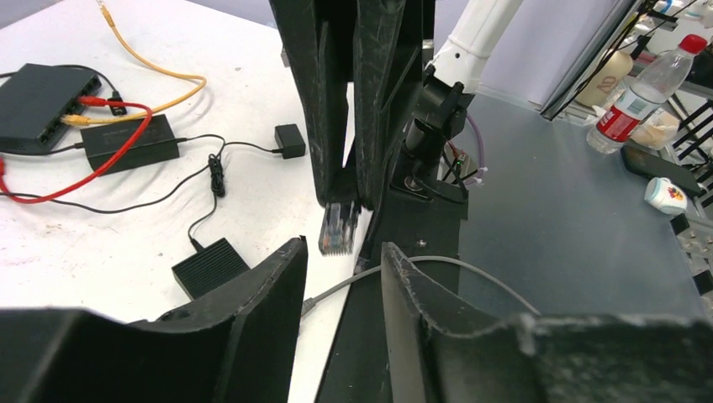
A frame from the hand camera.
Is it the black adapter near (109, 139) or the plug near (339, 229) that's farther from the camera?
the black adapter
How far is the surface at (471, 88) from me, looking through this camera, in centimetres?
48.1 centimetres
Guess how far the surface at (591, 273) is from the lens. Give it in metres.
0.529 metres
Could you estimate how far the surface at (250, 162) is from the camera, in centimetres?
53.4 centimetres
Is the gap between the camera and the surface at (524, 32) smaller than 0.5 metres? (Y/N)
N
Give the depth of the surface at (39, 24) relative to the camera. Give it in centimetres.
63.9 centimetres
